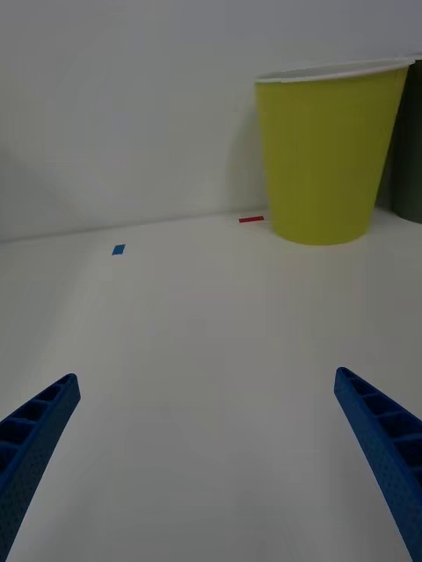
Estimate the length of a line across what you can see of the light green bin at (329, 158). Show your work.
Real span ≈ 26.2 cm
Opposite edges: (332, 66), (352, 240)
Span in the image = √((352 − 332)² + (240 − 66)²) = 175 px
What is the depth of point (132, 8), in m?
0.49
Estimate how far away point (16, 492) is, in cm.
10.4
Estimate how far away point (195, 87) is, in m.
0.55
